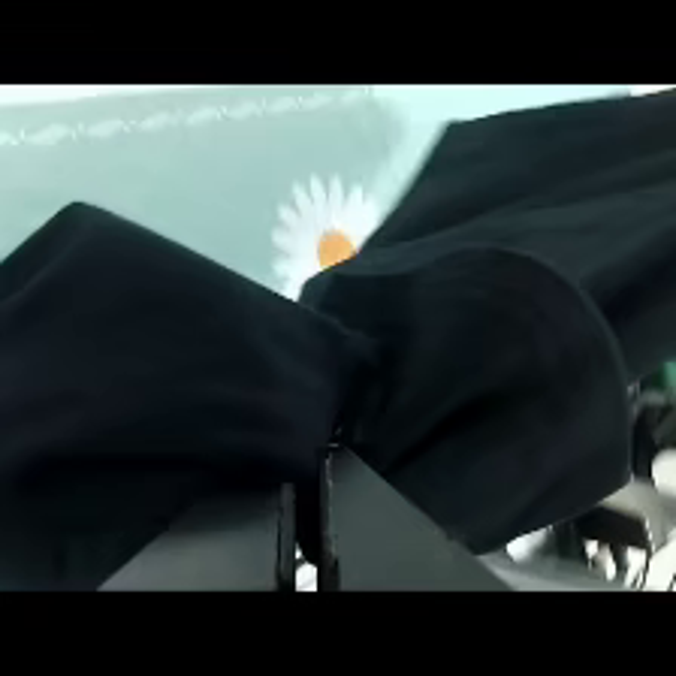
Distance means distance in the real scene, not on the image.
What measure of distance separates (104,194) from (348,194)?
7.51 inches

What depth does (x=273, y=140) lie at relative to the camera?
1.665 ft

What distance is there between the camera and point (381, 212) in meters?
0.56

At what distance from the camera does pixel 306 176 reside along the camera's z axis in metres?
0.52

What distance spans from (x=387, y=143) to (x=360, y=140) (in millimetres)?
28

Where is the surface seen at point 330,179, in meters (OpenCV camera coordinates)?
(0.011, -0.126, 0.535)

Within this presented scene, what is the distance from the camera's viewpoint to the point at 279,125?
512mm

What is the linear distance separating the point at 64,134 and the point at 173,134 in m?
0.07

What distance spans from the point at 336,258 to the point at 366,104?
0.426 ft

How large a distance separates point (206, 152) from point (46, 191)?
0.11 m

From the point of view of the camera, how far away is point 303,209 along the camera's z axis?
0.52 meters

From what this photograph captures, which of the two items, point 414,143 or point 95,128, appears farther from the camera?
point 414,143

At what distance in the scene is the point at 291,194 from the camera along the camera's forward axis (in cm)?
51.3

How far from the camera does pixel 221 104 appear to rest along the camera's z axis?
485 mm

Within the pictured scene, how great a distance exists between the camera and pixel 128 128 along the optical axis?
0.44 metres

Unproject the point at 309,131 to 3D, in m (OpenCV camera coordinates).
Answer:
(-0.004, -0.159, 0.528)

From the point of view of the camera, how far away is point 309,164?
20.66 inches

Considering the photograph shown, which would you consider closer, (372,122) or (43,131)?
(43,131)

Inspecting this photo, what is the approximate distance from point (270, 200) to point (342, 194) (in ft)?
0.22

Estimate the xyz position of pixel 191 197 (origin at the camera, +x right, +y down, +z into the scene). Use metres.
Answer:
(-0.079, -0.098, 0.465)
